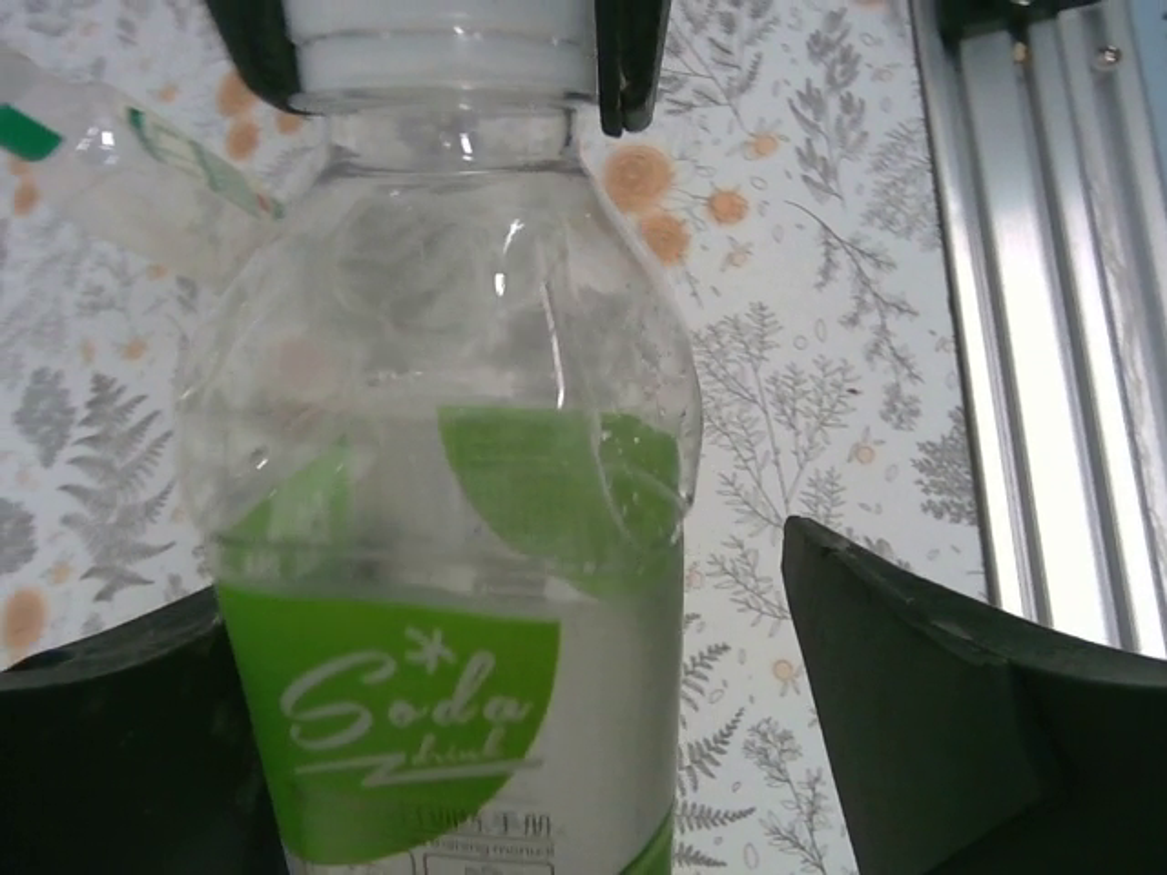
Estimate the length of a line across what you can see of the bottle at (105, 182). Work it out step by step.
Actual span ≈ 6.7 cm
Edges: (79, 223), (152, 114)
Apparent span = √((152 - 79)² + (223 - 114)²) = 131 px
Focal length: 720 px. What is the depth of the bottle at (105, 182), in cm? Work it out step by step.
Distance from the camera = focal length × actual span / apparent span = 720 × 6.7 / 131 = 36.8 cm
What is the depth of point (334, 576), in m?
0.071
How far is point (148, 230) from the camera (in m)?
0.370
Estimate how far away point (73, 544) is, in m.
0.469
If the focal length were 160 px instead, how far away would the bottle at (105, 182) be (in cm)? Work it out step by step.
Distance from the camera = focal length × actual span / apparent span = 160 × 6.7 / 131 = 8.2 cm
